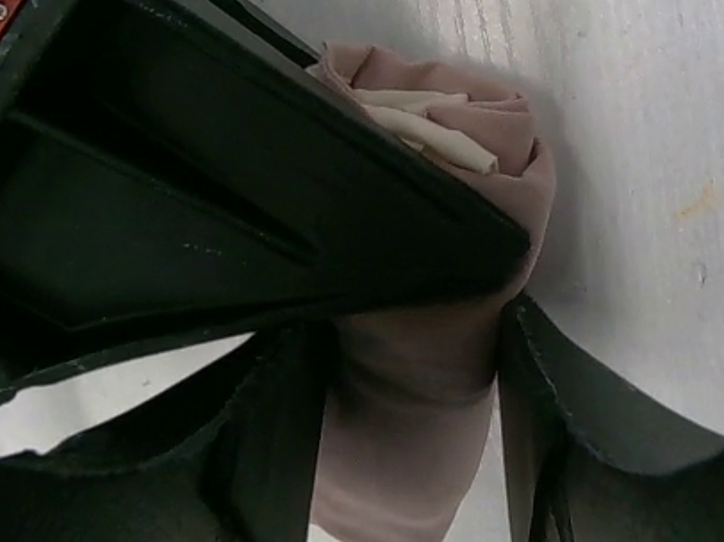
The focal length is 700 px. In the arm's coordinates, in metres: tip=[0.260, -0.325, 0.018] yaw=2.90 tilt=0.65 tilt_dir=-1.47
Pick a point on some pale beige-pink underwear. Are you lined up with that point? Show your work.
Pale beige-pink underwear: at (418, 403)
Spot straight below the gripper: (417, 291)
Error right in the image ≈ 0.006 m
Error up in the image ≈ -0.013 m
Image right, in the arm's axes = (cos(yaw), sin(yaw)) = (cos(2.90), sin(2.90)) = (-0.971, 0.239)
Image up, in the arm's axes = (-sin(yaw), cos(yaw)) = (-0.239, -0.971)
Move = error right × image right + error up × image up = 0.006 × (-0.971, 0.239) + (-0.013) × (-0.239, -0.971) = (-0.003, 0.014) m
Goal = tip + move = (0.260, -0.325) + (-0.003, 0.014) = (0.257, -0.311) m
Distance to move = √((-0.003)² + 0.014²) = 0.014 m
Lined up (within 0.02 m)? 0.014 < 0.02, so yes
